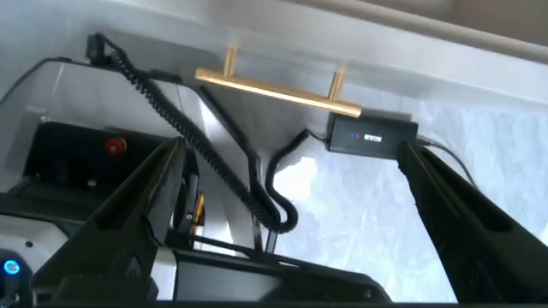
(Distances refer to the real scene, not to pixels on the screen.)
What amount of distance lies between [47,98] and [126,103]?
5.44 inches

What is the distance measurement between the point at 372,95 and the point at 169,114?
518 millimetres

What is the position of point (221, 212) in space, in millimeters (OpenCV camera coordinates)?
(-100, 116, 539)

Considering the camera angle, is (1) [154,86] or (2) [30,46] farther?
(2) [30,46]

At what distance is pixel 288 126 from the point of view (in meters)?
0.737

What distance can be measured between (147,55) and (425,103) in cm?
72.4

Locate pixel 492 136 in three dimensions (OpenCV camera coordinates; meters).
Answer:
(0.608, -0.045, 0.772)

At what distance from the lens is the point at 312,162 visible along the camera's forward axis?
77.0 centimetres

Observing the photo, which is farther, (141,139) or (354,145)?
(354,145)

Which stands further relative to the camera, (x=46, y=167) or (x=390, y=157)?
(x=390, y=157)

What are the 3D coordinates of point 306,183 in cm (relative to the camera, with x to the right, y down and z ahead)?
(9.4, 8.7, 79.2)

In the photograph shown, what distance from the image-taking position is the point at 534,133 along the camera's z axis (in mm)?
772

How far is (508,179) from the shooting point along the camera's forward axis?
0.813 m

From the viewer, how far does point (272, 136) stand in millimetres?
746

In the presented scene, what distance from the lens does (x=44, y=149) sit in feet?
1.652

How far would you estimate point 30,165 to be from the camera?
0.504 meters

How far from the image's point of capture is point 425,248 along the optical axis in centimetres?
84.9

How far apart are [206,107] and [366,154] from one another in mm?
453

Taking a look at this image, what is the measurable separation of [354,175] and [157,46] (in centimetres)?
60.9

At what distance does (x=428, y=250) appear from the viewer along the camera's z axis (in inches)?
33.49

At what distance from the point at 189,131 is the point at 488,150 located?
811 millimetres
